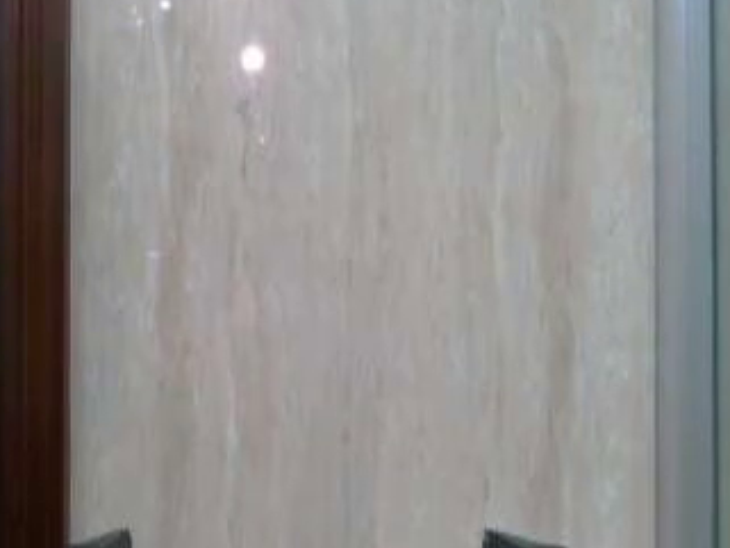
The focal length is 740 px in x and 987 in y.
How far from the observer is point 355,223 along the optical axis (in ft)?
2.125

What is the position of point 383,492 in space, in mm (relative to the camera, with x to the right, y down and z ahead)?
(14, 141, 641)

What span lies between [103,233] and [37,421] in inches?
5.24

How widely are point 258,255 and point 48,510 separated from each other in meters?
0.240

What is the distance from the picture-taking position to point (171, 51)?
2.083 ft

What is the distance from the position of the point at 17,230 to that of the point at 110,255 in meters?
0.079

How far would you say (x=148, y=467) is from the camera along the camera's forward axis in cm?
61.8

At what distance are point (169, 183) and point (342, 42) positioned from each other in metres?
0.177

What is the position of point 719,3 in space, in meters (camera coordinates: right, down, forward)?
(0.289, -0.167, 0.656)

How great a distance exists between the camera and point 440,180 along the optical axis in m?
0.658

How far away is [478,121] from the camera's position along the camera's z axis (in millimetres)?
664

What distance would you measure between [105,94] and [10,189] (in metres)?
0.103

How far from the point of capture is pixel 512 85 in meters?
0.669

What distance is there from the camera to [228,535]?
0.623 m

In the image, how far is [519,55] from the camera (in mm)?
671

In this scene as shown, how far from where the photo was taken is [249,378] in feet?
2.071

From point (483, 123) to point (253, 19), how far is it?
21.2cm

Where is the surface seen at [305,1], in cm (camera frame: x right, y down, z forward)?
(-5.3, -17.9, 65.1)
